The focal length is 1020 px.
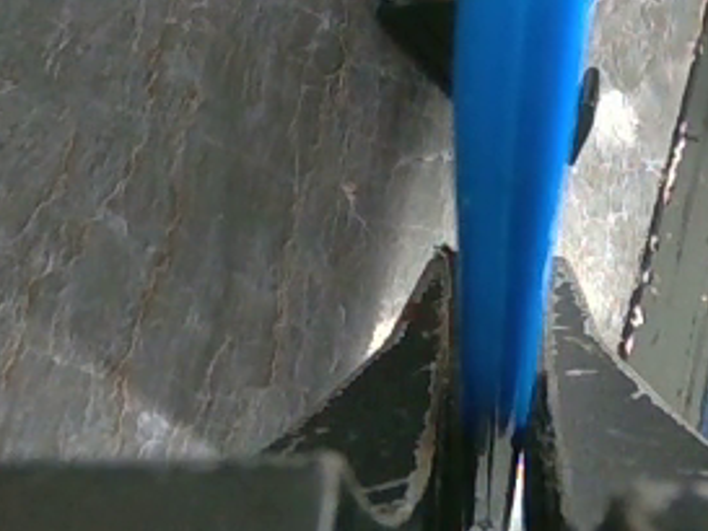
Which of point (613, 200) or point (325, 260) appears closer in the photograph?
point (325, 260)

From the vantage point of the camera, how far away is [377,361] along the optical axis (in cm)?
11.8

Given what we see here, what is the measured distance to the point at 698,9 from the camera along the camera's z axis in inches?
16.42

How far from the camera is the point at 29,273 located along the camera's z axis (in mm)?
186

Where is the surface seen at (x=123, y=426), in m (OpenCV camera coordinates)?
(-0.041, 0.028, 0.197)

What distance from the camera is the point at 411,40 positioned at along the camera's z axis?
0.864 ft

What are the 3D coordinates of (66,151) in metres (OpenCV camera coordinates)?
(-0.051, -0.021, 0.192)

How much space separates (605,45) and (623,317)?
0.318 feet

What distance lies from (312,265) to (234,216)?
24 mm

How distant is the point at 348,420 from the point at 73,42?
122mm

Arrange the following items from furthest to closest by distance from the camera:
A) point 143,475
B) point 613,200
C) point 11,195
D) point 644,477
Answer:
point 613,200 > point 11,195 > point 644,477 > point 143,475

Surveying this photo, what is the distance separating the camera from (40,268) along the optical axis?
0.19 metres

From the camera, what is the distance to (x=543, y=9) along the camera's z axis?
6.9 centimetres

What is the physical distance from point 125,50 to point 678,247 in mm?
239

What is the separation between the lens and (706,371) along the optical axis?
1.219 ft

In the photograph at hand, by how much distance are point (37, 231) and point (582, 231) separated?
187 millimetres

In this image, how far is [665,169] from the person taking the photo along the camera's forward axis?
1.230 ft

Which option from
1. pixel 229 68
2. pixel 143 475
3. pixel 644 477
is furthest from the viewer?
pixel 229 68

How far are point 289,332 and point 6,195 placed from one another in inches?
2.70

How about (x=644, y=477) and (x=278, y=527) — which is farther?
(x=644, y=477)

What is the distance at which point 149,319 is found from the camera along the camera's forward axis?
0.20 m

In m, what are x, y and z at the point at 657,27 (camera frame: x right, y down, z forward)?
(0.119, -0.094, 0.383)
